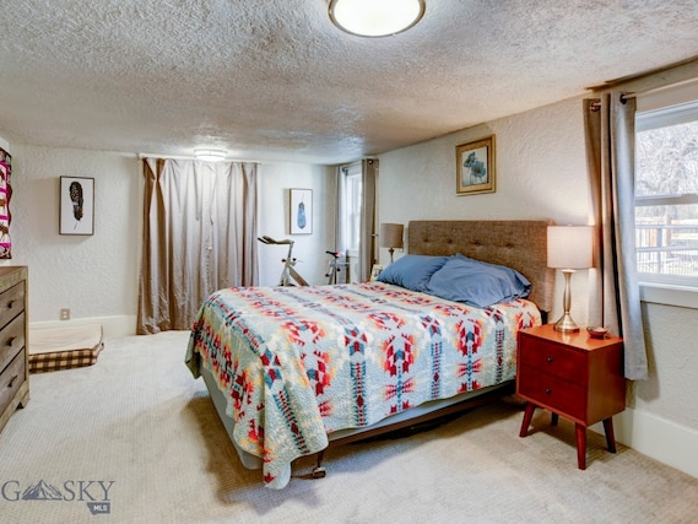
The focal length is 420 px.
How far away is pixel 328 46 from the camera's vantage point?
77.5 inches

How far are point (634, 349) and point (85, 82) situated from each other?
11.5 feet

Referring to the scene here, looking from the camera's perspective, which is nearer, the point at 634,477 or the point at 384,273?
the point at 634,477

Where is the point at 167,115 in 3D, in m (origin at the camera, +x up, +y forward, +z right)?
(1.12, 3.24, -1.39)

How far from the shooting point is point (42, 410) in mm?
2856

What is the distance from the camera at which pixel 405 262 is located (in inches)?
145

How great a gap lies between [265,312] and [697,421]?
2.39 meters

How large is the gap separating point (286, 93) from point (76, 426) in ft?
8.12

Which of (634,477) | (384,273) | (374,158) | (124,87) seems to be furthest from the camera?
(374,158)

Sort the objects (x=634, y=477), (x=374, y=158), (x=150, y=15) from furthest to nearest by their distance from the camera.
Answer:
(x=374, y=158)
(x=634, y=477)
(x=150, y=15)

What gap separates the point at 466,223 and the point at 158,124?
8.90 feet

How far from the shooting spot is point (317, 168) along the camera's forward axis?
5804 millimetres

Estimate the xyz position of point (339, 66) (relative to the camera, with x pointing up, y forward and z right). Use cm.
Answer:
(104, 223, -5)

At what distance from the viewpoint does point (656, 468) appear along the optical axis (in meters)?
2.18

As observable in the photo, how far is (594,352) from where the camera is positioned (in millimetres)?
2120

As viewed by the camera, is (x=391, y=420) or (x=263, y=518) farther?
(x=391, y=420)

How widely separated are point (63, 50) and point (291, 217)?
3.71 metres

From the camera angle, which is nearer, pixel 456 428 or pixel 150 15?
pixel 150 15

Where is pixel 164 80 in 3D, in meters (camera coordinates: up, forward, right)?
(1.06, 2.46, -1.07)

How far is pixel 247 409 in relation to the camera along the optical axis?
1886mm

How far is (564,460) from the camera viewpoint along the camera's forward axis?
2232 mm

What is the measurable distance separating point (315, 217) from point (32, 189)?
10.5 ft

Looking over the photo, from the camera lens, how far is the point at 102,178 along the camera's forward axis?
4.76 meters
